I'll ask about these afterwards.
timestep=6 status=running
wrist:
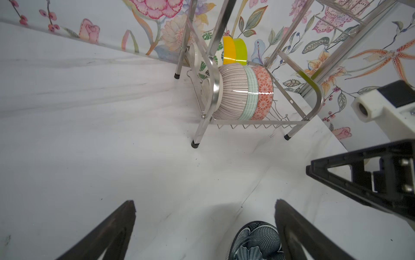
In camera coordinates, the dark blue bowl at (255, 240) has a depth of 215 mm.
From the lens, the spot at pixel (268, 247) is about 212 mm away.
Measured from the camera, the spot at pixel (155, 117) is 326 mm away.
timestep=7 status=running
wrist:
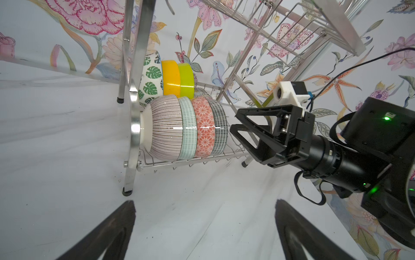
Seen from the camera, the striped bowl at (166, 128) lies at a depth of 212 mm.
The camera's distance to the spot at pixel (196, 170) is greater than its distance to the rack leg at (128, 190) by 105 mm.
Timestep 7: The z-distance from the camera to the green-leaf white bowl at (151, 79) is 272 mm.
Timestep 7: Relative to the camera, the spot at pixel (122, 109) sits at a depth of 371 mm.
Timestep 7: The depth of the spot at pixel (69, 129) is 282 mm.
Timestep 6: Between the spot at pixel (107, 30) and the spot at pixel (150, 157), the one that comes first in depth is the spot at pixel (150, 157).
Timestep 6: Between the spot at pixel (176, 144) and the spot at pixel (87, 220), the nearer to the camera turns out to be the spot at pixel (87, 220).
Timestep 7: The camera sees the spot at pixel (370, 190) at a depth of 186 mm.
